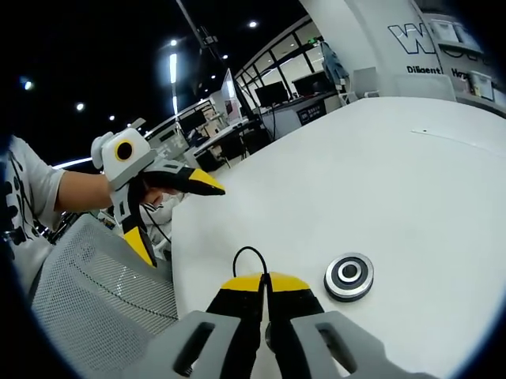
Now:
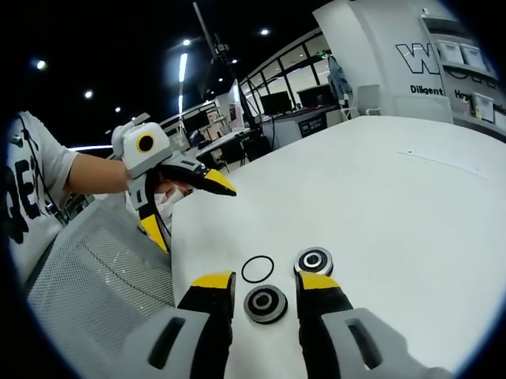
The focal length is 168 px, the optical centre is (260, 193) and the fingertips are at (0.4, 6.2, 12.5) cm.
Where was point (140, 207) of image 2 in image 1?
[123, 220]
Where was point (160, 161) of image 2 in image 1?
[142, 168]
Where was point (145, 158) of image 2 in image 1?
[125, 167]
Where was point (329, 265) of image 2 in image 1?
[370, 278]
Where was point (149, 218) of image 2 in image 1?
[132, 231]
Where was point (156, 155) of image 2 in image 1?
[136, 162]
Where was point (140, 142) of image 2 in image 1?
[118, 151]
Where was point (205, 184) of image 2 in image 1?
[190, 186]
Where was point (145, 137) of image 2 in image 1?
[123, 145]
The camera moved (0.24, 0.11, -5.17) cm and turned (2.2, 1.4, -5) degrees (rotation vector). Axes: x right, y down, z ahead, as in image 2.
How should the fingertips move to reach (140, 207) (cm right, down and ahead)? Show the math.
Same point in image 1: (123, 220)
Lens distortion: too large to triangulate
Depth by eye ≈ 16.8 cm
Right of the camera ≈ -14.9 cm
Down from the camera ≈ 1.7 cm
From the fingertips = (right, down, depth) − fingertips = (-14.9, 1.7, 16.8) − (0.4, 6.2, 12.5) = (-15.3, -4.5, 4.3) cm
Would closing now pinch that exact spot? no
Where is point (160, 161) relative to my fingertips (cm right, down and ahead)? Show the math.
Same point in image 1: (142, 168)
Lens distortion: too large to triangulate
Depth by eye ≈ 21.6 cm
Right of the camera ≈ -15.1 cm
Down from the camera ≈ -4.9 cm
From the fingertips = (right, down, depth) − fingertips = (-15.1, -4.9, 21.6) − (0.4, 6.2, 12.5) = (-15.5, -11.1, 9.1) cm
Would closing now pinch that exact spot? no
